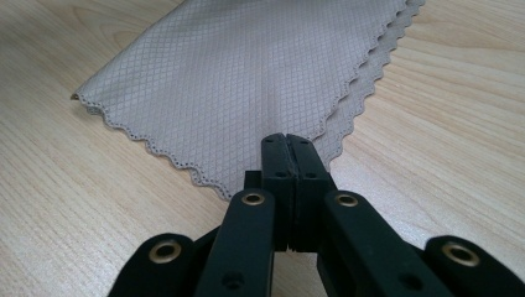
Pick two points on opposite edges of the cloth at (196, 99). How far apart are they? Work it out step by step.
Physical size ≈ 14.0 cm
Endpoints: (79, 99), (363, 99)
Apparent size = 363 − 79 = 284 px
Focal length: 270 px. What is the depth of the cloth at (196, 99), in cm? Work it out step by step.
Depth = focal length × physical size ÷ apparent size = 270 × 14.0 ÷ 284 = 13.3 cm
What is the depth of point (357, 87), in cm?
14.0
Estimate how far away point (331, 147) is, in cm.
12.2
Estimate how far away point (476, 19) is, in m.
0.170
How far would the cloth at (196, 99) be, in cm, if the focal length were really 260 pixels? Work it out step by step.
Depth = focal length × physical size ÷ apparent size = 260 × 14.0 ÷ 284 = 12.8 cm
